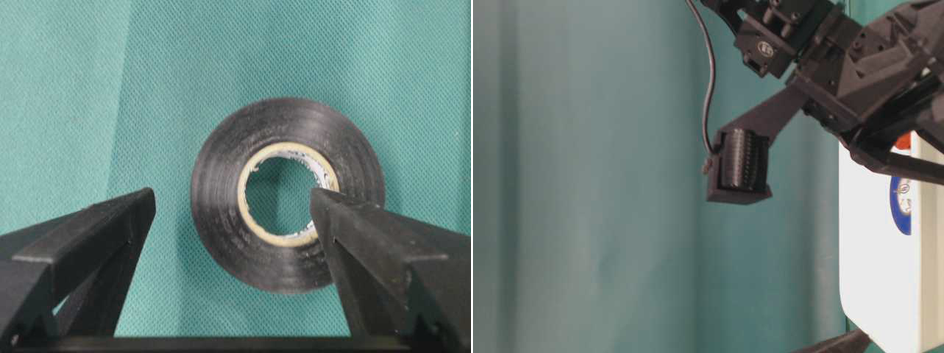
[request] What's the distance to the black tape roll at (287, 193) from the camera position? (in centimeters)
[reply] 18.8 cm
[request] Does the worktop at (89, 88) fall at a range of less than 10 cm from the camera? Yes or no?
[reply] no
[request] What's the distance to the spot at pixel (188, 309) from the camera position? (in centimeters)
[reply] 18.3 cm
